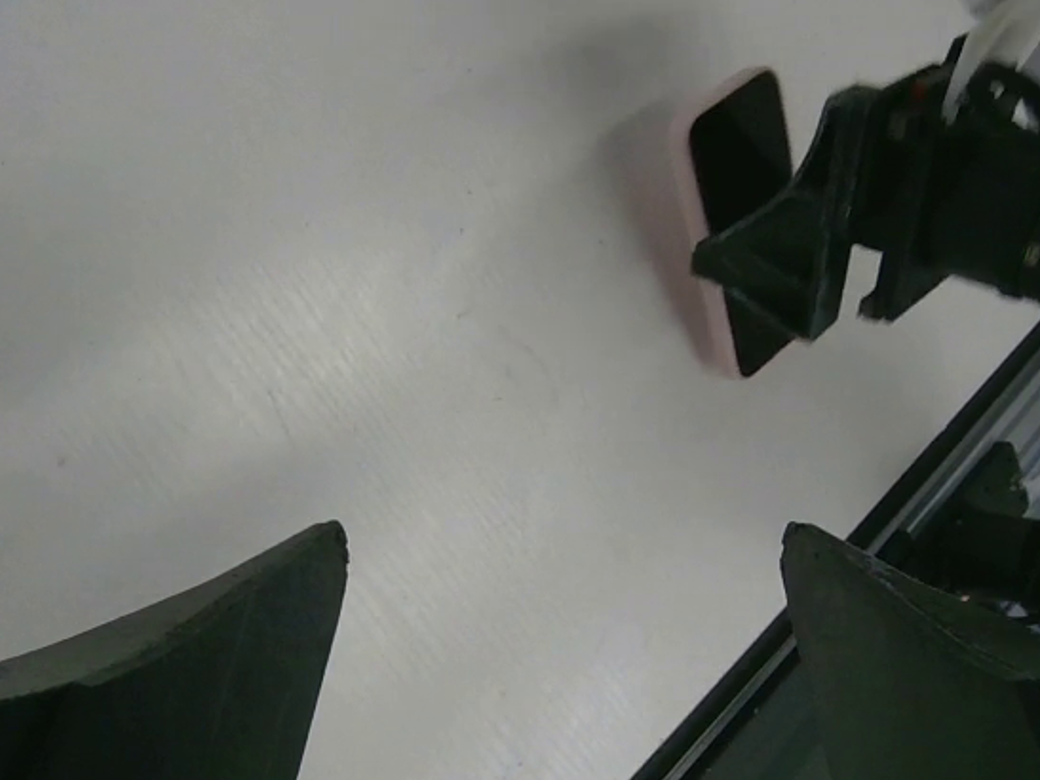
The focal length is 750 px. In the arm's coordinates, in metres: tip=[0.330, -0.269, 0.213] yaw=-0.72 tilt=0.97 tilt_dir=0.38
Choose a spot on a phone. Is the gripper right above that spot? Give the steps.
Phone: at (729, 141)
Spot straight below the gripper: (308, 471)
Error right in the image ~ 0.196 m
Error up in the image ~ 0.159 m
Image right, in the arm's axes = (cos(yaw), sin(yaw)) = (cos(-0.72), sin(-0.72)) = (0.752, -0.659)
Image up, in the arm's axes = (-sin(yaw), cos(yaw)) = (0.659, 0.752)
Move = error right * image right + error up * image up = 0.196 * (0.752, -0.659) + 0.159 * (0.659, 0.752) = (0.252, -0.010) m
Target = tip + move = (0.330, -0.269) + (0.252, -0.010) = (0.582, -0.279) m
Length of the move = sqrt(0.252**2 + (-0.010)**2) = 0.252 m
Lined up (within 0.02 m)? 0.252 >= 0.02, so no
